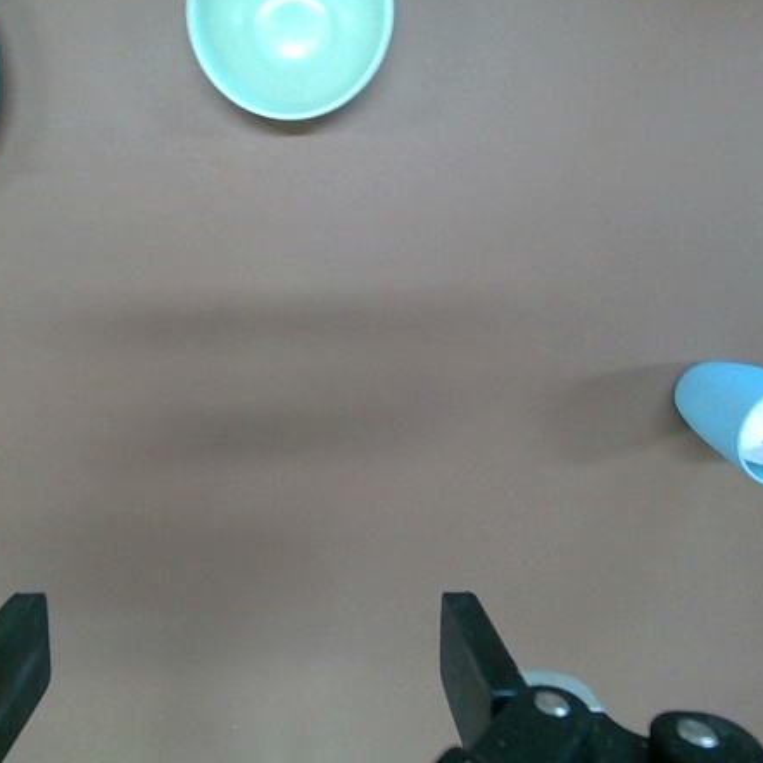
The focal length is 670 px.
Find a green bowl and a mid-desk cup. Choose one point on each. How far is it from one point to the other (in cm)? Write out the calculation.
Green bowl: pixel (289, 18), depth ≈ 47.5 cm
Mid-desk cup: pixel (760, 425), depth ≈ 46.6 cm
Difference in the image plane ≈ 44.0 cm
Depth difference = 47.5 - 46.6 = 0.9 cm
Total distance = √(difference in the image plane² + depth difference²) = √(44.0² + 0.9²) = 44.0 cm
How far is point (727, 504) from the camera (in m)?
0.585
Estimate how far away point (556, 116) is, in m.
0.504
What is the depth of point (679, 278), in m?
0.535
